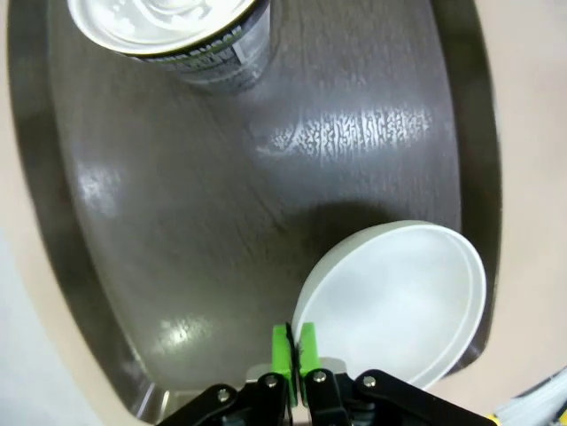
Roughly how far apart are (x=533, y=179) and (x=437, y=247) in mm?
162

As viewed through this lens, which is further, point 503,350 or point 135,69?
point 503,350

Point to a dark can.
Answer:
(178, 35)

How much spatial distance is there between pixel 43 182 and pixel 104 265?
65 millimetres

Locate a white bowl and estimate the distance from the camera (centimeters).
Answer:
(399, 302), 15.9 centimeters

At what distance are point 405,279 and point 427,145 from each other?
88 millimetres

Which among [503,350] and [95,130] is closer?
[95,130]

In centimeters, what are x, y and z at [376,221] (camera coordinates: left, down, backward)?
(-6.3, 0.1, -19.6)

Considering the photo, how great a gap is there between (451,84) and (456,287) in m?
0.127

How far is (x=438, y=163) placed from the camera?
190mm

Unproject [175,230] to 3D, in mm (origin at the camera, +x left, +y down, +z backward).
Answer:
(58, 6, -181)

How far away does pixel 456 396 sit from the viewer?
0.288m

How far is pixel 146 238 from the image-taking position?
7.07 inches

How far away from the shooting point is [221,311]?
0.201m

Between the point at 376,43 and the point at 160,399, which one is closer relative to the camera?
the point at 376,43

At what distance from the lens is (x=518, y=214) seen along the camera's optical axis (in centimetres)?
21.7

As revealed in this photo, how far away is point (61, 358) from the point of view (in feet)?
0.647

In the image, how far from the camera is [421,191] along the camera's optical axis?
0.635 ft

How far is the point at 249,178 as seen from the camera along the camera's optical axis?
0.178 metres
